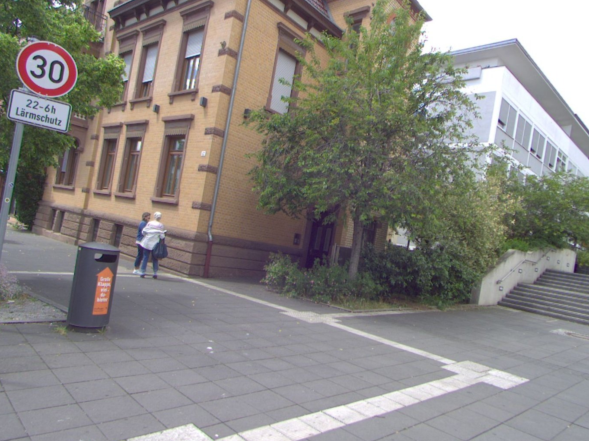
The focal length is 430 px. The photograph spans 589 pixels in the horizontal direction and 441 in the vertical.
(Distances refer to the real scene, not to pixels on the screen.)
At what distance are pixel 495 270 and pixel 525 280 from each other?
121 inches

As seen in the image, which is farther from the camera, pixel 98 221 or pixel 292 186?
pixel 98 221

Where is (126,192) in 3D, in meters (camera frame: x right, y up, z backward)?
(-6.22, 0.98, -16.00)

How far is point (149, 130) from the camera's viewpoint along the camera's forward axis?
15.2m

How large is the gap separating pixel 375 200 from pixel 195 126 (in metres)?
6.88

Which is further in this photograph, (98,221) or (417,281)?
(98,221)

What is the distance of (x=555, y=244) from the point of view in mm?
18208

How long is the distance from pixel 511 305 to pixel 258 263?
8.99 m

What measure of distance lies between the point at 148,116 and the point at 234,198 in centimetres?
482

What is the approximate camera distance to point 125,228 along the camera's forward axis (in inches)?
599

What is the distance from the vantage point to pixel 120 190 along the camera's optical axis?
16.1 meters

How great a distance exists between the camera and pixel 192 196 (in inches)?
506

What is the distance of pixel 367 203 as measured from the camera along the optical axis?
9.83m

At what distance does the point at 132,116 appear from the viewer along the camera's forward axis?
16.2 meters

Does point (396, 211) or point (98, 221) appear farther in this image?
point (98, 221)

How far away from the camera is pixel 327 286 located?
415 inches

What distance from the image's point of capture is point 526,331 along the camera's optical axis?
996cm

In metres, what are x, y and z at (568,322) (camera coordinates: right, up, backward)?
(8.63, -3.09, -13.11)

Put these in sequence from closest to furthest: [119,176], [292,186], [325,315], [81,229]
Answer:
[325,315]
[292,186]
[119,176]
[81,229]

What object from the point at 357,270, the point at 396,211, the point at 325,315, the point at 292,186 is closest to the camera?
the point at 325,315

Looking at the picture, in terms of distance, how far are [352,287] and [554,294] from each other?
898cm

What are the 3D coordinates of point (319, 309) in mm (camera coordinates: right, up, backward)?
(539, -1883, -9274)

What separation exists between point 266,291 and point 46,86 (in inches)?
291
